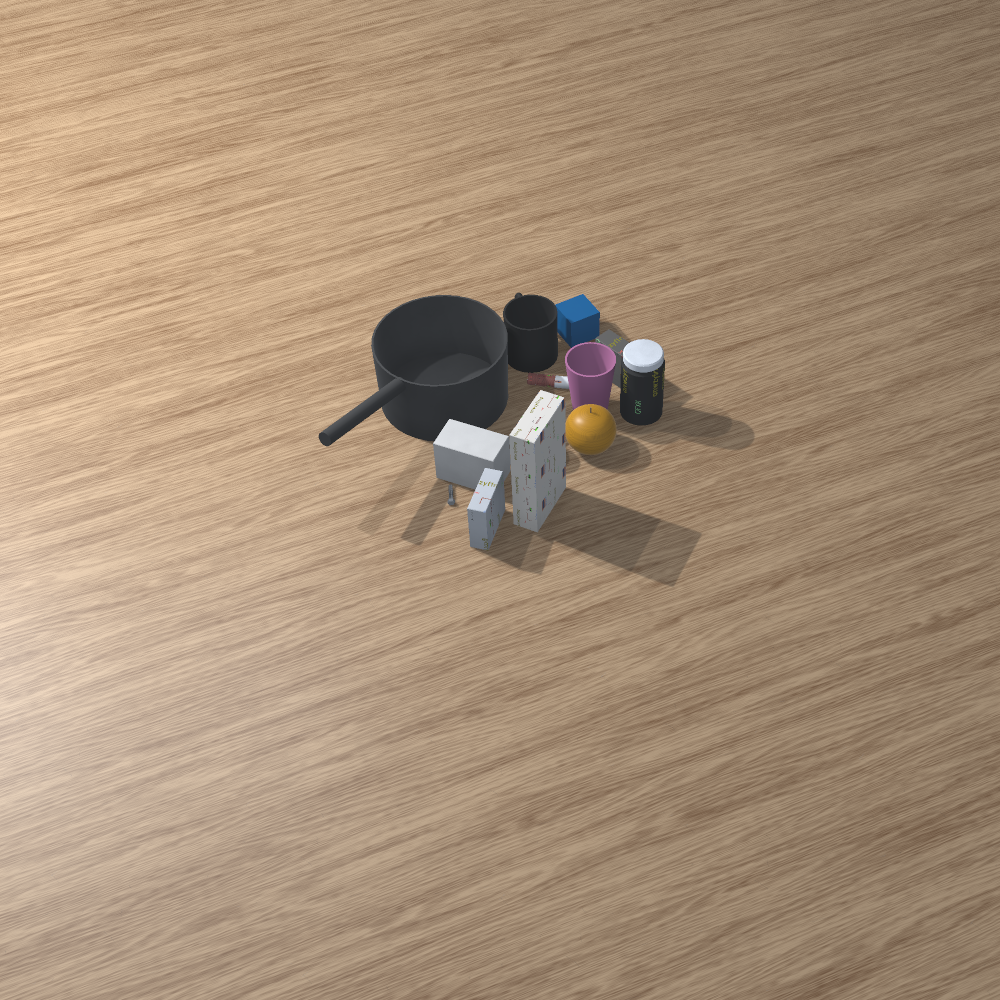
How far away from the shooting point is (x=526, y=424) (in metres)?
2.02

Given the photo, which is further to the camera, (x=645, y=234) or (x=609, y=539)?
(x=645, y=234)

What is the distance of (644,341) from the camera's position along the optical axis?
2203 millimetres

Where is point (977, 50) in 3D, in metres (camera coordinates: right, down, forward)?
(0.906, -0.853, 2.901)

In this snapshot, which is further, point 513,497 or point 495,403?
point 495,403

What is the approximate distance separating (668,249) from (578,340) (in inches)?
10.98

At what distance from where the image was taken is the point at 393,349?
2.33 meters

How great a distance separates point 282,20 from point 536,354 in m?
1.17

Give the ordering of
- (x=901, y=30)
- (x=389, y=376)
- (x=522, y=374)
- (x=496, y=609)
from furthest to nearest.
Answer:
(x=901, y=30) → (x=522, y=374) → (x=389, y=376) → (x=496, y=609)

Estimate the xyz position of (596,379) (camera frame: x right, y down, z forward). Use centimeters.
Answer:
(13.9, -17.3, 219.7)

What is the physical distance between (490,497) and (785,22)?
1.43 m

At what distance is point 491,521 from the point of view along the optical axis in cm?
209.3

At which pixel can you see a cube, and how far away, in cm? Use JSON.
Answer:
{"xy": [578, 320], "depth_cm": 234.8}

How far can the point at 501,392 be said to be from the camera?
7.403 feet

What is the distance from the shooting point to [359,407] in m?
2.12

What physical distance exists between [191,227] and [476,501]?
0.89 meters

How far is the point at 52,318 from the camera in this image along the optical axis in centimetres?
247.9

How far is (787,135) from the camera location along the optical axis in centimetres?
274.0
